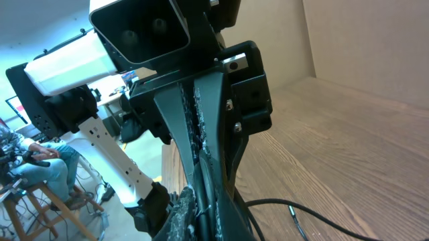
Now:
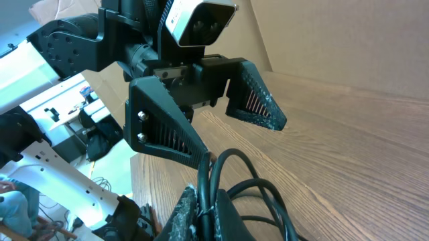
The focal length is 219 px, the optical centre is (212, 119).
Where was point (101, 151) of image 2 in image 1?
[133, 135]
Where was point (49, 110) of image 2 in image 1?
[94, 90]
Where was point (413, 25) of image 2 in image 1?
out of view
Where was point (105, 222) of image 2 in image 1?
[137, 204]
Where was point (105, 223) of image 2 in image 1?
[137, 205]
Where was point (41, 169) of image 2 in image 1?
[92, 144]
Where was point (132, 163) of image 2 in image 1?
[163, 150]
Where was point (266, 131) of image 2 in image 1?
[303, 139]
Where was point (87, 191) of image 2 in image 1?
[126, 172]
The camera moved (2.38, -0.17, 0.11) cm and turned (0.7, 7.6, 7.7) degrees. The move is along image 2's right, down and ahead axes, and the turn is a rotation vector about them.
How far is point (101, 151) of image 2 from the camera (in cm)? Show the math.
In image 1: (133, 135)
Lens distortion: small
Without the rotation = (133, 135) rotated by (-0.7, -7.6, -7.7) degrees = (102, 152)
Parallax in x = 102 - 101 = 1 px, too small to triangulate
Depth by eye ~ 307.8 cm
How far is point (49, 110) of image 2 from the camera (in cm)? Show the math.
In image 1: (94, 90)
Lens distortion: small
Without the rotation = (94, 90) rotated by (-0.7, -7.6, -7.7) degrees = (51, 110)
Parallax in x = 51 - 49 = 2 px, too small to triangulate
Depth by eye ~ 316.2 cm
